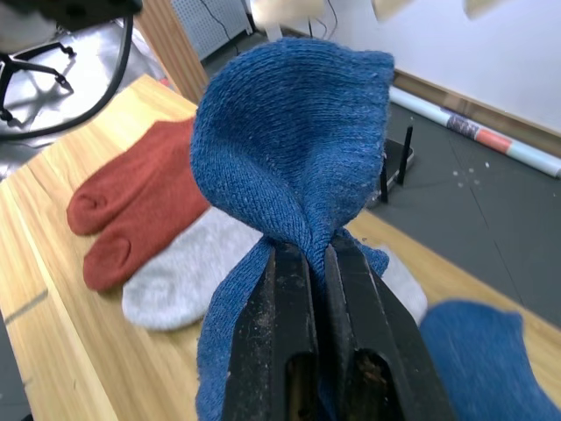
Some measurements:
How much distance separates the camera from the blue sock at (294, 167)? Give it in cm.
The depth is 10.6 cm.
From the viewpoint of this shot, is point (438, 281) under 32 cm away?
Yes
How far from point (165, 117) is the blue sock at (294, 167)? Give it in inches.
I'd say 15.9 in.
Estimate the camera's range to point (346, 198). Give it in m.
Looks like 0.100 m.
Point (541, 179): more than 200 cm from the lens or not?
No
